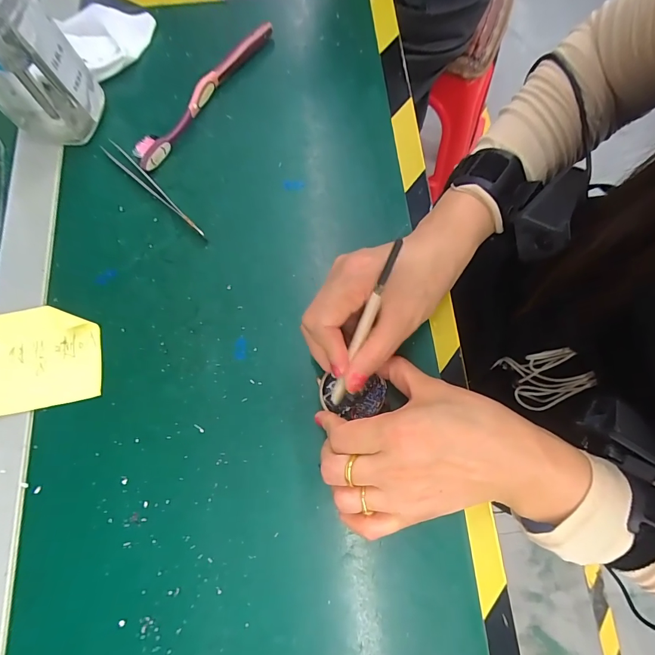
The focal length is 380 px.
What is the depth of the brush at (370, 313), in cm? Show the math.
Edge pixels: (399, 239), (333, 406)
True size across the line of sight ≈ 10.5 cm
Size in pixels = √((399 - 333)² + (406 - 239)²) = 180 px
Distance = focal length × true size / size in pixels = 380 × 10.5 / 180 = 22.2 cm
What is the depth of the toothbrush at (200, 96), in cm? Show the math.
Edge pixels: (272, 28), (138, 163)
True size across the line of sight ≈ 16.4 cm
Size in pixels = √((272 - 138)² + (163 - 28)²) = 190 px
Distance = focal length × true size / size in pixels = 380 × 16.4 / 190 = 32.8 cm
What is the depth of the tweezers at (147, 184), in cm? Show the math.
Edge pixels: (101, 146), (206, 240)
True size across the line of sight ≈ 11.2 cm
Size in pixels = √((206 - 101)² + (240 - 146)²) = 141 px
Distance = focal length × true size / size in pixels = 380 × 11.2 / 141 = 30.2 cm
